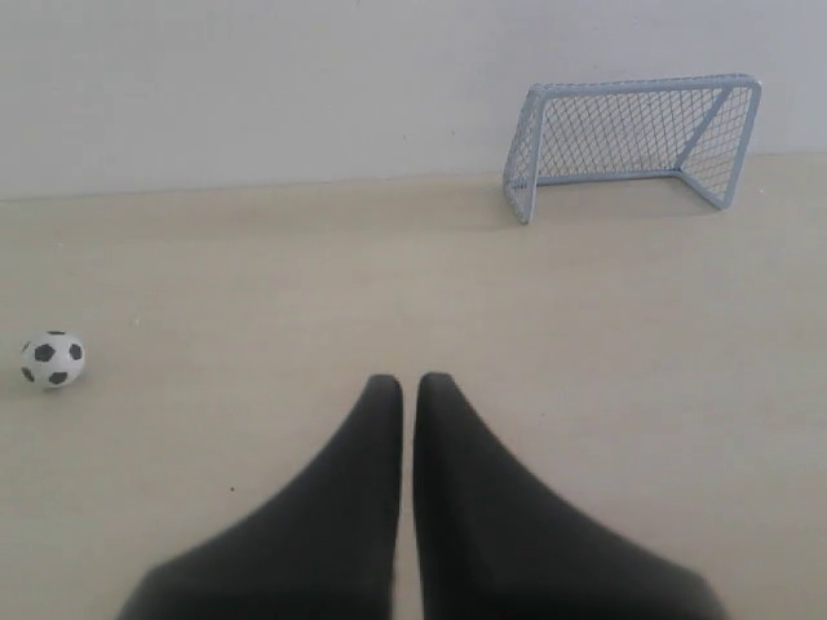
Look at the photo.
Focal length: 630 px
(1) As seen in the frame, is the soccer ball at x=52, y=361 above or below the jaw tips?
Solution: In the frame, the soccer ball at x=52, y=361 is above the jaw tips.
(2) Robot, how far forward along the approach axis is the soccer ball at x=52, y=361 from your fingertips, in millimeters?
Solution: Close to 263 millimeters.
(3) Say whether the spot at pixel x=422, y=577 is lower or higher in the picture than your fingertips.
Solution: In the picture, the spot at pixel x=422, y=577 appears lower than the fingertips.
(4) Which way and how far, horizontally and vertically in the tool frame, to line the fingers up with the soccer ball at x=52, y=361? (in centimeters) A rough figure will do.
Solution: The sideways and vertical offset from the gripper's axis to the soccer ball at x=52, y=361 is 23 centimeters to the left and 12 centimeters down.
